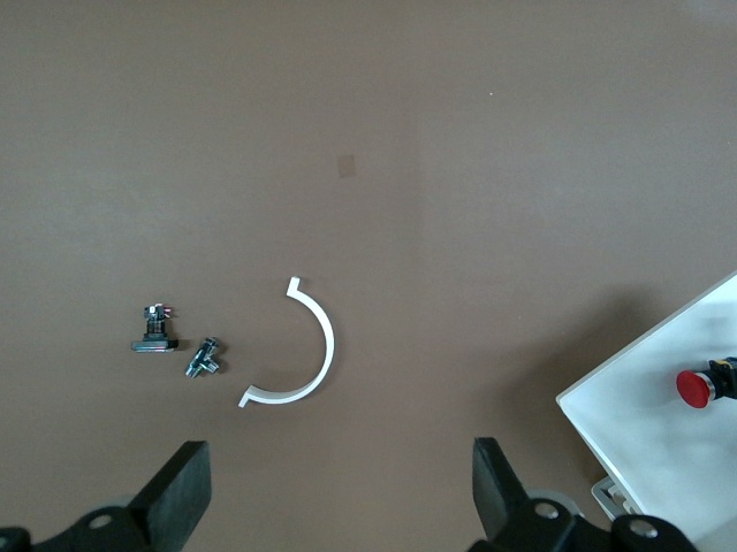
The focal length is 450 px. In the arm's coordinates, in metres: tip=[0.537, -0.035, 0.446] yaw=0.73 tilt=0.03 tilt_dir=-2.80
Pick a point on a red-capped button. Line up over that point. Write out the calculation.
Red-capped button: at (694, 391)
Going straight down, the gripper lands at: (375, 301)
Offset right in the picture ≈ 0.329 m
Offset up in the picture ≈ -0.079 m
Picture right, in the arm's axes = (cos(yaw), sin(yaw)) = (cos(0.73), sin(0.73)) = (0.745, 0.667)
Picture up, in the arm's axes = (-sin(yaw), cos(yaw)) = (-0.667, 0.745)
Move = offset right × picture right + offset up × picture up = 0.329 × (0.745, 0.667) + (-0.079) × (-0.667, 0.745) = (0.298, 0.161) m
New position = tip + move = (0.537, -0.035) + (0.298, 0.161) = (0.835, 0.126) m
Distance to move = √(0.298² + 0.161²) = 0.339 m
Lined up before moving (within 0.02 m)? 0.339 ≥ 0.02, so no
